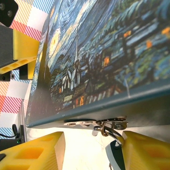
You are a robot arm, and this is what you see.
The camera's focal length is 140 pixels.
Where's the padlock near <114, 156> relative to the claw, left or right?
right
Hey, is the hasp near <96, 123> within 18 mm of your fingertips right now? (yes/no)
no
